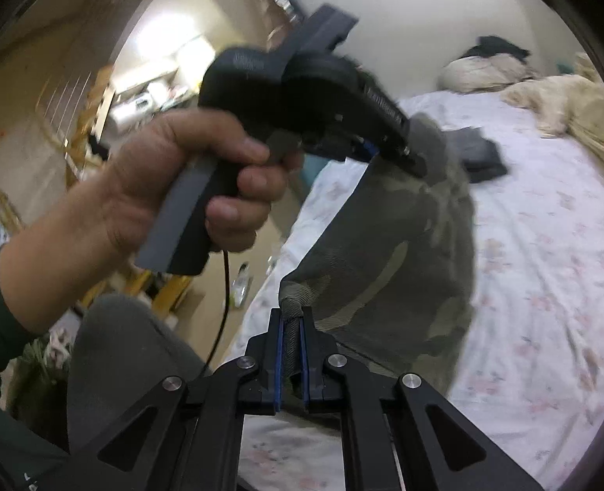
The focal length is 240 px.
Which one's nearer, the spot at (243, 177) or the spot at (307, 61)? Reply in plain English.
Looking at the spot at (243, 177) and the spot at (307, 61), the camera sits closer to the spot at (307, 61).
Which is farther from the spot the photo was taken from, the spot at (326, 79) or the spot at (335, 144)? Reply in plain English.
Between the spot at (326, 79) and the spot at (335, 144), the greater distance from the camera belongs to the spot at (335, 144).
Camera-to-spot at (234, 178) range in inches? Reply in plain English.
In this image, the depth of the spot at (234, 178) is roughly 4.9 inches.
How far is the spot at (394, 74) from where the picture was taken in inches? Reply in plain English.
The spot at (394, 74) lies at roughly 47.4 inches from the camera.
